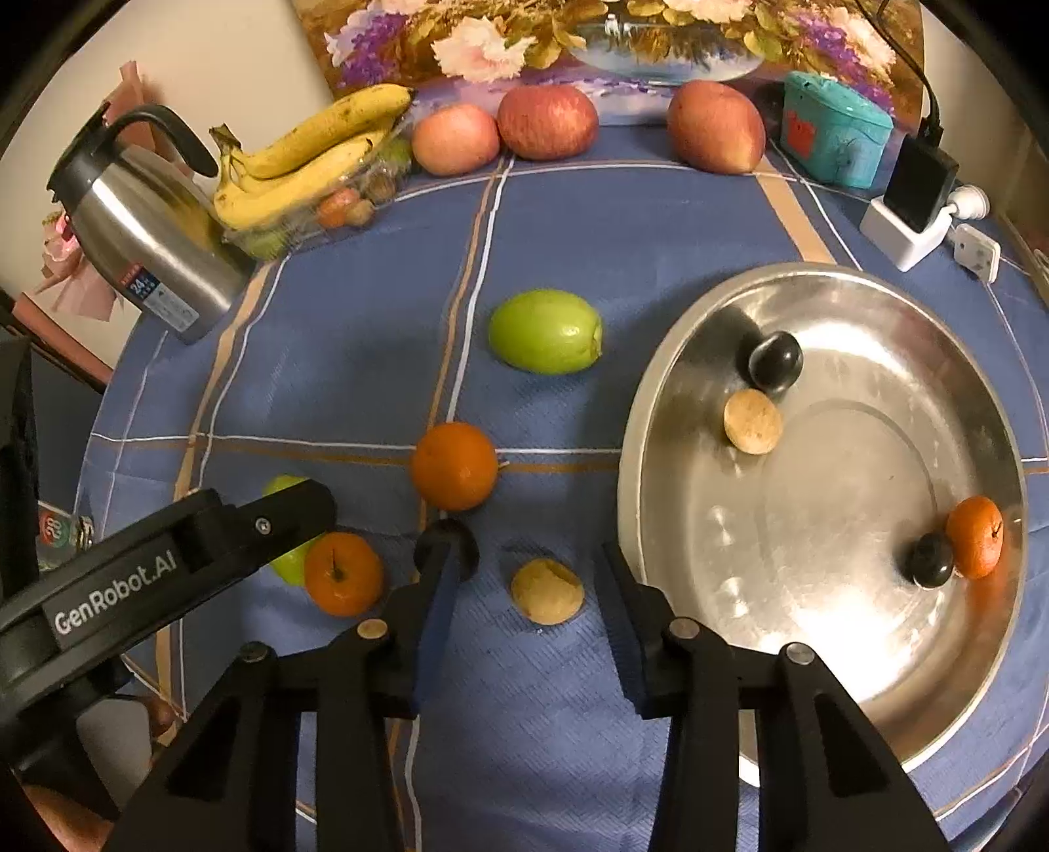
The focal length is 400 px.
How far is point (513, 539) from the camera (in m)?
0.162
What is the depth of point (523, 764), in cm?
12.6
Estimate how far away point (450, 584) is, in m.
0.106
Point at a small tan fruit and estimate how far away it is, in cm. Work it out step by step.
Location: (548, 590)
Opposite edges: (513, 573), (580, 611)
Size in the image = sqrt((580 - 513)^2 + (611 - 573)^2) = 77 px
True size: about 2.8 cm
Distance from the camera = focal length * true size / size in the image = 400 * 2.8 / 77 = 14.5 cm
